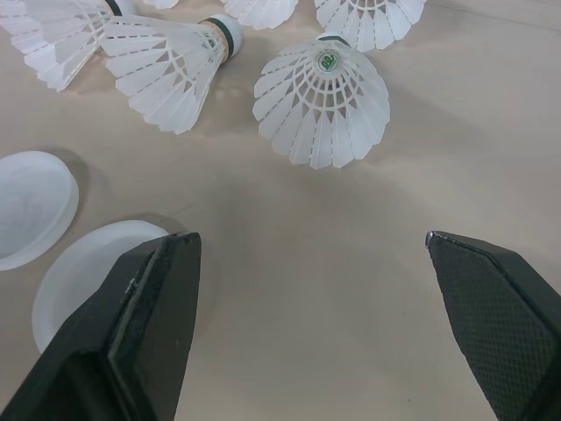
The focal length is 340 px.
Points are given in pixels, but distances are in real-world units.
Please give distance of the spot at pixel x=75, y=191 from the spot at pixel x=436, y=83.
18.7 cm

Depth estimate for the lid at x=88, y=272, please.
13.6 cm

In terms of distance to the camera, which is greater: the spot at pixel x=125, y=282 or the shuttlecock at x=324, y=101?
The shuttlecock at x=324, y=101

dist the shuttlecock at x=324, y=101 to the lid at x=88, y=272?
12.7 cm

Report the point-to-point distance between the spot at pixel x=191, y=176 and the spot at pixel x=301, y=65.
7.6 cm

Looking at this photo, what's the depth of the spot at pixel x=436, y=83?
17.5 cm

